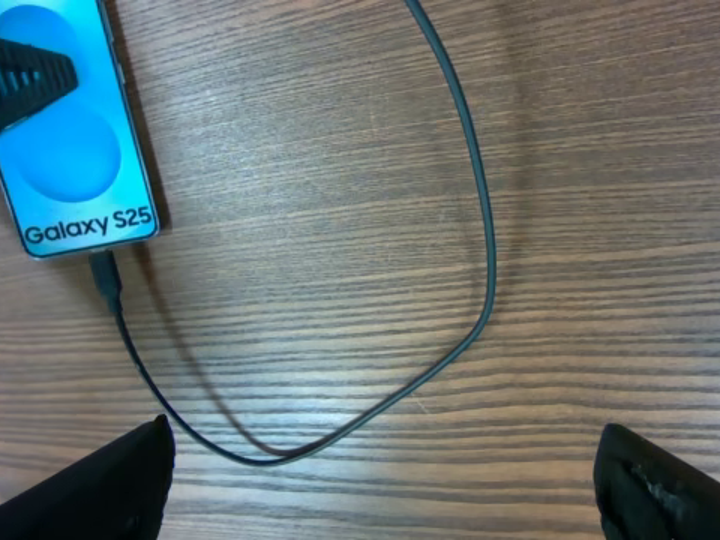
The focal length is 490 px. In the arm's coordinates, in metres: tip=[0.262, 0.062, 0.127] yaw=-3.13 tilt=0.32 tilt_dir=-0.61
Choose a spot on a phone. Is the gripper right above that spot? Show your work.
Phone: at (66, 128)
Where the gripper would land: (463, 273)
Gap right in the image ≈ -0.202 m
Gap up in the image ≈ 0.066 m
Image right, in the arm's axes = (cos(yaw), sin(yaw)) = (cos(-3.13), sin(-3.13)) = (-1.000, -0.012)
Image up, in the arm's axes = (-sin(yaw), cos(yaw)) = (0.012, -1.000)
Move = gap right * image right + gap up * image up = -0.202 * (-1.000, -0.012) + 0.066 * (0.012, -1.000) = (0.203, -0.064) m
Target = tip + move = (0.262, 0.062) + (0.203, -0.064) = (0.465, -0.002) m
Length of the move = sqrt(0.203^2 + (-0.064)^2) = 0.213 m
Lined up (within 0.02 m)? 0.213 >= 0.02, so no
